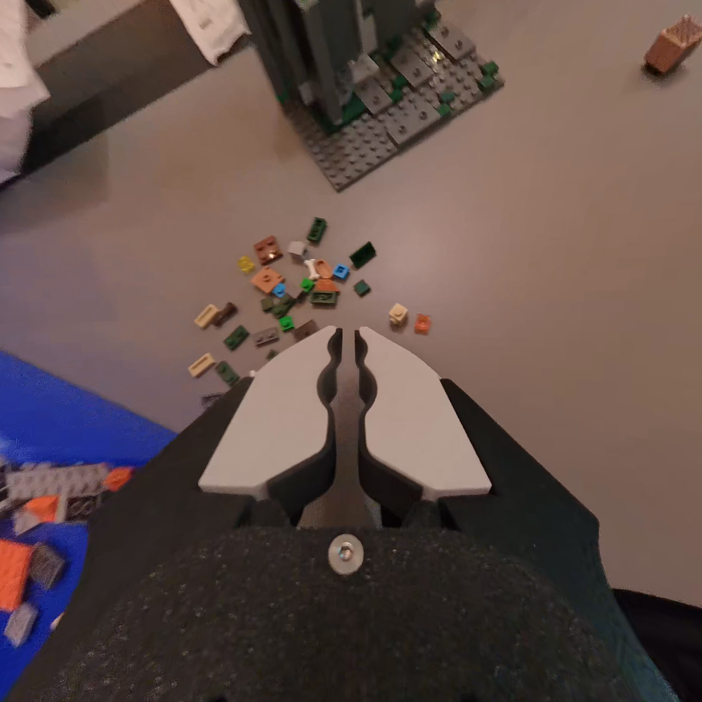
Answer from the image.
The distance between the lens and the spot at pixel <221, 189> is 221 mm.
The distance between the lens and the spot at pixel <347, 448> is 164 mm.
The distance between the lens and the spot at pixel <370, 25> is 198 mm.
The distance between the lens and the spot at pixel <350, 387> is 171 mm.
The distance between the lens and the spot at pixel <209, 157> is 229 mm.
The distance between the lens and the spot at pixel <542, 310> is 159 mm.
